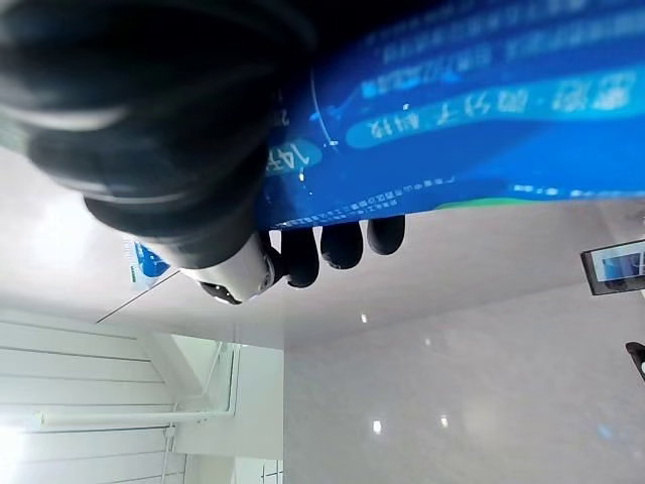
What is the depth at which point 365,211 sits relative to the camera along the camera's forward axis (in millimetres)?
91

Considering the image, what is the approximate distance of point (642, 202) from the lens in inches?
28.02

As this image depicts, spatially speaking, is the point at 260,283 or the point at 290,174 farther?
the point at 260,283

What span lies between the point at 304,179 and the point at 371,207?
0.02m

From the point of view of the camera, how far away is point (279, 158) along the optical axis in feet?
0.28

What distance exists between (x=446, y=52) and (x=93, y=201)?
0.08 meters

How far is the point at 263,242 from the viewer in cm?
11.0

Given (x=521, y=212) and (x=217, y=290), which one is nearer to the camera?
(x=217, y=290)

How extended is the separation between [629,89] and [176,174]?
3.47 inches

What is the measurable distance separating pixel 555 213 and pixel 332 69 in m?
0.88

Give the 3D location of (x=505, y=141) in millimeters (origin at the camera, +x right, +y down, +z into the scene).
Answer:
(43, -25, 69)

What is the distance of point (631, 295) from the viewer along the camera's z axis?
101.5 centimetres

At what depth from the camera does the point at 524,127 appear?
0.219 ft

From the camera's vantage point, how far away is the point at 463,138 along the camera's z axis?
0.236 feet

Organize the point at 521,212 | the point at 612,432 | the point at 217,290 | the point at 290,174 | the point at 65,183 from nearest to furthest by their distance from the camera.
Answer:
the point at 65,183 < the point at 290,174 < the point at 217,290 < the point at 521,212 < the point at 612,432

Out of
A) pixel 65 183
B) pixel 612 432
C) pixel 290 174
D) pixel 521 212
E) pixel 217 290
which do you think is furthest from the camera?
pixel 612 432

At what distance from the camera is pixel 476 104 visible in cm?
6.7

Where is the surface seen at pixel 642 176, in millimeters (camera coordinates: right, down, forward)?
(68, -16, 64)

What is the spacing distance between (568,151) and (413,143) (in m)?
0.03

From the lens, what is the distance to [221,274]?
3.97 inches

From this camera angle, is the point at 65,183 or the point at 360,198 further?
the point at 360,198

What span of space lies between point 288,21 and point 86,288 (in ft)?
3.87

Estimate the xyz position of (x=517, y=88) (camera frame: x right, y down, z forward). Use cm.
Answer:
(4.2, -3.4, 6.3)
